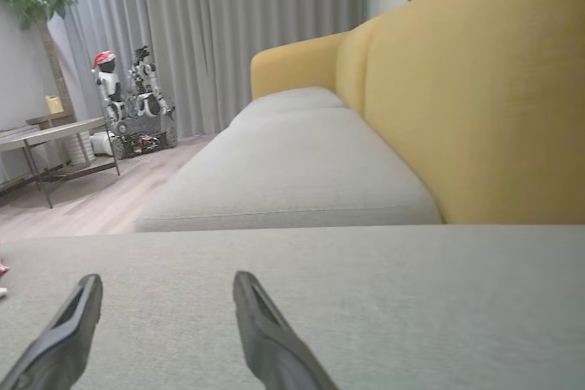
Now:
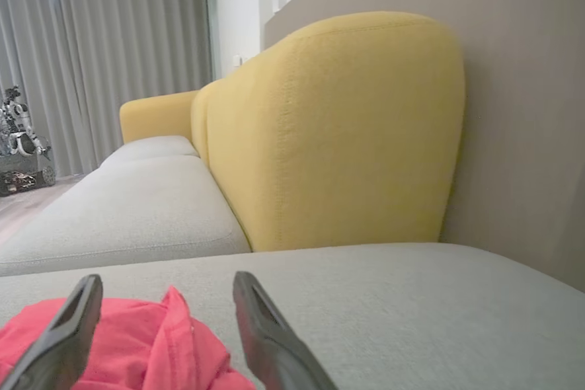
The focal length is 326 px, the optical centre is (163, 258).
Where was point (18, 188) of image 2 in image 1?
[143, 149]
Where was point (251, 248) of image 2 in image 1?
[443, 219]
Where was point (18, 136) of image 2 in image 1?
[146, 97]
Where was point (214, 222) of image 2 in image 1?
[393, 184]
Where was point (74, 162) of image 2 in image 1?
[196, 122]
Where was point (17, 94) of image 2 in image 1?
[146, 53]
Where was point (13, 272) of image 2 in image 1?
[161, 229]
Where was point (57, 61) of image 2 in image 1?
[186, 15]
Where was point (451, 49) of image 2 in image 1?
out of view
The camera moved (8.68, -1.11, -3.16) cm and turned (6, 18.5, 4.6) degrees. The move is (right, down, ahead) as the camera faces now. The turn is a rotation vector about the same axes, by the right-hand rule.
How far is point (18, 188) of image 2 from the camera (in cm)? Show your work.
In image 1: (143, 149)
Lens distortion: small
Without the rotation = (143, 149) rotated by (-6, -18.5, -4.6) degrees = (25, 185)
Disparity in x = 25 − 18 = 7 px, too small to triangulate
Depth by eye ≈ 322.0 cm
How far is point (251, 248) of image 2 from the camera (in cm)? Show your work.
In image 1: (443, 219)
Lens distortion: too large to triangulate
Depth by eye ≈ 70.3 cm
